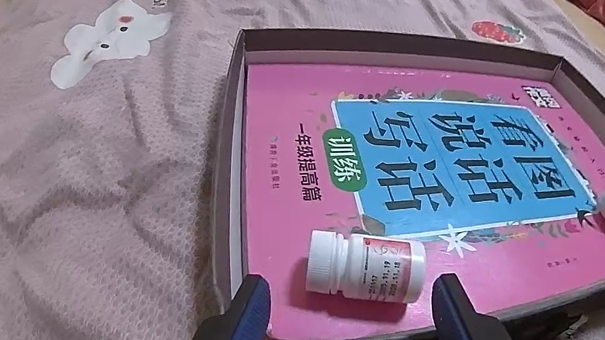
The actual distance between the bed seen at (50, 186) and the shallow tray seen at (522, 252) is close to 27 cm.
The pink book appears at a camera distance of 23 cm.
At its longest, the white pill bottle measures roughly 5 cm.
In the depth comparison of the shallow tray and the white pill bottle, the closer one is the white pill bottle.
